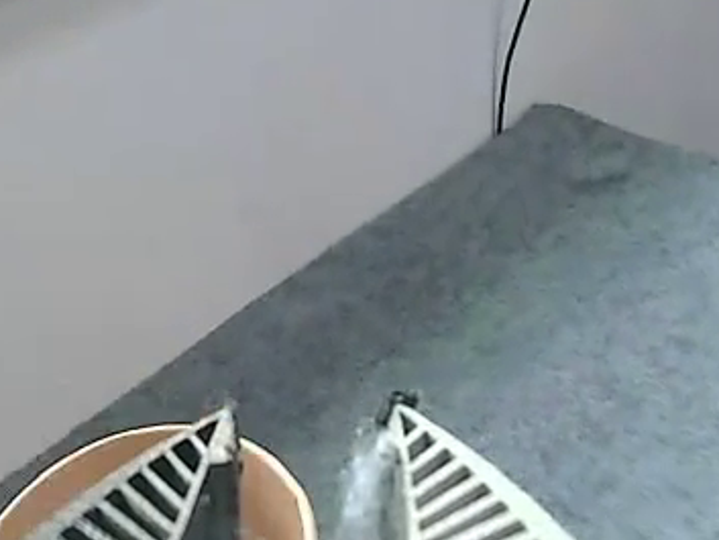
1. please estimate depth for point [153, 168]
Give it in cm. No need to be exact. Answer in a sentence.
Looking through the camera, point [153, 168] is about 47cm away.
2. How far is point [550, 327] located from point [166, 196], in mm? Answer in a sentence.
A straight line from point [550, 327] to point [166, 196] would be 223mm long.
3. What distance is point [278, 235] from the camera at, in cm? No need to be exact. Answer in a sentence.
The depth of point [278, 235] is 56cm.
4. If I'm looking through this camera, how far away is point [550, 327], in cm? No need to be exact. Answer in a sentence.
The z-distance from the camera to point [550, 327] is 52cm.
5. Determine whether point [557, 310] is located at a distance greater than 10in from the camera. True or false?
True.
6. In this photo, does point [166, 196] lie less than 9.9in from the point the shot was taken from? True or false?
False.
